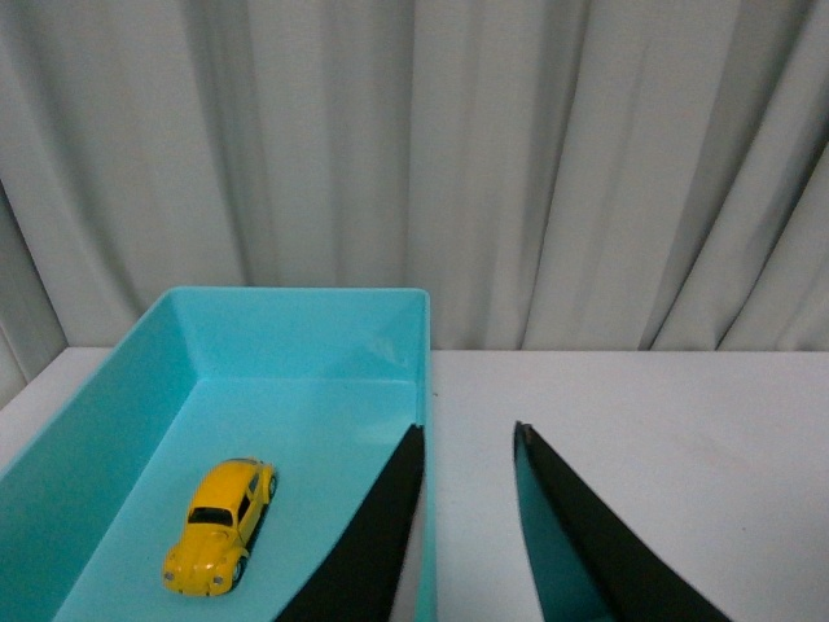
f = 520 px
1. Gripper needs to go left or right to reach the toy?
left
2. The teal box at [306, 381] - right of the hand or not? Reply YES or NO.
NO.
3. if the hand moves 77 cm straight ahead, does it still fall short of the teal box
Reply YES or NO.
NO.
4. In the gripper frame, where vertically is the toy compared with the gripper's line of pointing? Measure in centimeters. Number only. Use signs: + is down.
+21.5
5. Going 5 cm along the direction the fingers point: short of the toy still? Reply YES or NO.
YES.
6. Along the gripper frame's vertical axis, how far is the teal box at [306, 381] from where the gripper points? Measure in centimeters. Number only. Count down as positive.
+24.1
